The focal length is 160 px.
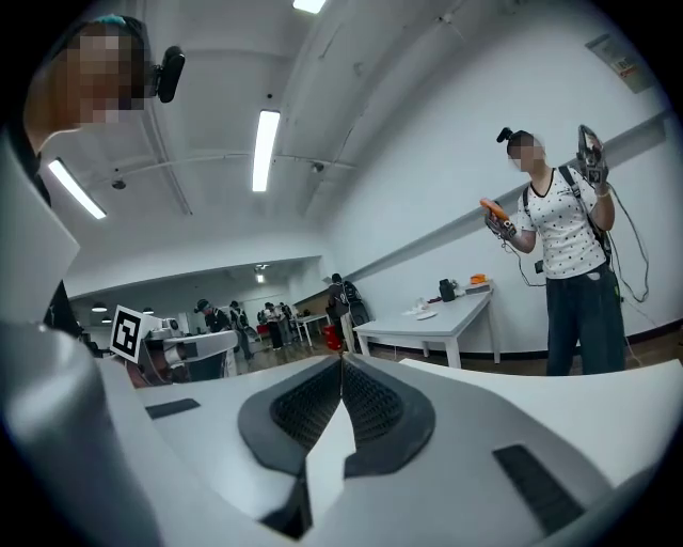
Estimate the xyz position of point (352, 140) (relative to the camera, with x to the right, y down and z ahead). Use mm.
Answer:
(158, -1921, 1933)

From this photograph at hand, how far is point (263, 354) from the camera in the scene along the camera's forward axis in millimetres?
4187

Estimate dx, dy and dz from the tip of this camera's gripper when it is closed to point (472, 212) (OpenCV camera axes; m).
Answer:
(1.204, -0.622, 1.086)

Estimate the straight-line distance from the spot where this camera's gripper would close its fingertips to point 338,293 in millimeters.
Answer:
2628

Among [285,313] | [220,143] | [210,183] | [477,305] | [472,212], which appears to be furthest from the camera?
[285,313]

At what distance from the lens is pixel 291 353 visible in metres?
3.789

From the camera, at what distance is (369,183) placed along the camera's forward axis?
220.9 centimetres

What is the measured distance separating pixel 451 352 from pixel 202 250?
148.95 inches

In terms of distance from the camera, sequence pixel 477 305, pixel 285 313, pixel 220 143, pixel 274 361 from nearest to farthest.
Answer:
pixel 477 305 < pixel 220 143 < pixel 274 361 < pixel 285 313

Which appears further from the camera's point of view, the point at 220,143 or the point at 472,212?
the point at 220,143

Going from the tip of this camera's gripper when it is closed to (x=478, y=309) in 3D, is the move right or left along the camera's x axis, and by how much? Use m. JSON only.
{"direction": "right", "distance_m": 0.973}

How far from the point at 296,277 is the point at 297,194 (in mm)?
3580

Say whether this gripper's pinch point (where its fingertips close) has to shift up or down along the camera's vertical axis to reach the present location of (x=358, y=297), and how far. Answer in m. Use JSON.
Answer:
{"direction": "down", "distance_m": 0.342}

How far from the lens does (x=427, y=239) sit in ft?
5.748

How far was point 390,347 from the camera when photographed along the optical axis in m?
2.593

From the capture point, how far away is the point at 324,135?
6.301 feet

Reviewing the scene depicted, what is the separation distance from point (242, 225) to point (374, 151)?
9.180ft

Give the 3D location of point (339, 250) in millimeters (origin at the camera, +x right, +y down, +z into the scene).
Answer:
(-37, -475, 3228)

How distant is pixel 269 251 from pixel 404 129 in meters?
3.037

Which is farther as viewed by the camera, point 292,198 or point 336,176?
point 292,198

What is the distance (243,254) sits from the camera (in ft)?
9.360

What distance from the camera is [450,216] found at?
137.1 centimetres

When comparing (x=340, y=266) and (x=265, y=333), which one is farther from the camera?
(x=265, y=333)

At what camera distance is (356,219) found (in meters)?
2.626

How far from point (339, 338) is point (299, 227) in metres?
2.583

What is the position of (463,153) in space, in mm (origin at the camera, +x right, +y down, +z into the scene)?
(1138, -1128, 1083)

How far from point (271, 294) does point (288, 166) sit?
16.778 feet
